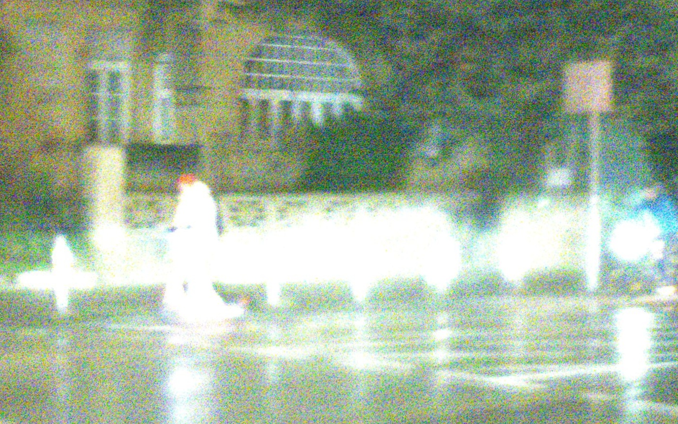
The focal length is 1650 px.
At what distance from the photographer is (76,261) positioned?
19.9 m

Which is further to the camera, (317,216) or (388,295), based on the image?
(317,216)

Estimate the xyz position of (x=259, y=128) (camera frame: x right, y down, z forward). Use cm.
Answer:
(-131, -137, 2728)

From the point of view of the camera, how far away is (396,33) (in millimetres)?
30739

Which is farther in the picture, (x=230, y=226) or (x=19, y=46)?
(x=19, y=46)

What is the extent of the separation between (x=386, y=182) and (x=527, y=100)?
12.4 feet

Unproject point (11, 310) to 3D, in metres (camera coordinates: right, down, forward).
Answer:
(-3.94, 1.18, 19.92)

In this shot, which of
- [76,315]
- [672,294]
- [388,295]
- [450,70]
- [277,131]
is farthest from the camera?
[450,70]

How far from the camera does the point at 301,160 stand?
89.4 ft

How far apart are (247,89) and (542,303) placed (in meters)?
8.17

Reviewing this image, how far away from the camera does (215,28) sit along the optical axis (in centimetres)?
2942

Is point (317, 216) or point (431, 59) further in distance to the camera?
point (431, 59)

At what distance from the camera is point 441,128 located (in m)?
31.6

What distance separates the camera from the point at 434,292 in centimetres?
2327

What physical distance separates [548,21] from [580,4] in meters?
1.87

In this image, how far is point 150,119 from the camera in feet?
101

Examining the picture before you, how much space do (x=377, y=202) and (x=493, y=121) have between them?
9.26ft

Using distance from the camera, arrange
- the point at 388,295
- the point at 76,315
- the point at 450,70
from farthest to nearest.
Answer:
the point at 450,70 → the point at 388,295 → the point at 76,315

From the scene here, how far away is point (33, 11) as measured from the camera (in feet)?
95.4

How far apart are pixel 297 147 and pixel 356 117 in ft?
13.1

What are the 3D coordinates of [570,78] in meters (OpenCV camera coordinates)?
(3.89, -2.23, 27.81)

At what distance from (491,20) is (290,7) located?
14.5ft

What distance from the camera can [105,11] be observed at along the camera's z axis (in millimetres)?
30104
